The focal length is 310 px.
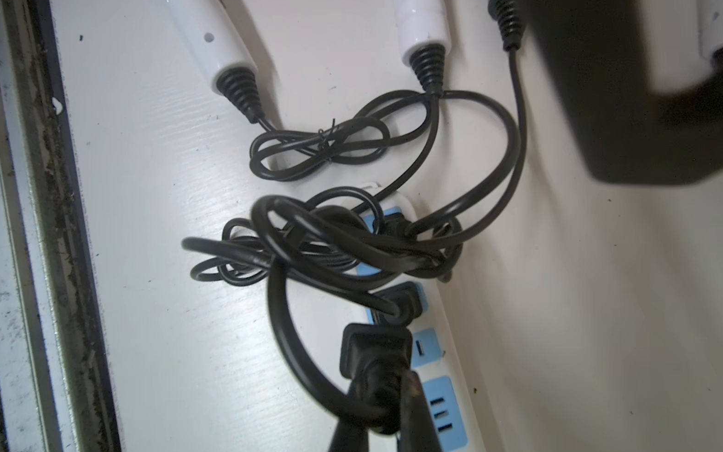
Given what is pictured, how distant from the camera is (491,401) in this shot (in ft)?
0.615

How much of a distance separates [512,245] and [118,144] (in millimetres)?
274

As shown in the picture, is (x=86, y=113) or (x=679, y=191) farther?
(x=86, y=113)

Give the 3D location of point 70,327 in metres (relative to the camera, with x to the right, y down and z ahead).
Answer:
(-0.186, 0.060, 0.209)

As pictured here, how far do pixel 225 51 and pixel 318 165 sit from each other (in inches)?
3.36

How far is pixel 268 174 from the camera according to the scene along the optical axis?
0.655 ft

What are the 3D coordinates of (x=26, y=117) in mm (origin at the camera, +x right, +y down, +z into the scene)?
(-233, -71, 226)

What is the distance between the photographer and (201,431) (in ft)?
0.638

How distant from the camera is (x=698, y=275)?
19.1 cm

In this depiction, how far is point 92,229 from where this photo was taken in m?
0.213

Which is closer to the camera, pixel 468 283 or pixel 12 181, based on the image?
pixel 468 283

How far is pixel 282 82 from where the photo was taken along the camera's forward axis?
0.718 ft

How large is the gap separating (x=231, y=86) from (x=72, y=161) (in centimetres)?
12.8

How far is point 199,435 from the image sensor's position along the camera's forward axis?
0.194 meters

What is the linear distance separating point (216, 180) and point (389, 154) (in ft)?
0.387

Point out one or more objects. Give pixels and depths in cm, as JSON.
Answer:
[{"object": "black plug", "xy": [377, 355], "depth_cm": 9.5}, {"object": "white power strip", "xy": [453, 369], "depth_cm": 16.5}]

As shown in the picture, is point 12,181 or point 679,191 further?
point 12,181

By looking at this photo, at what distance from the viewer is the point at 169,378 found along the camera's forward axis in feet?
0.654
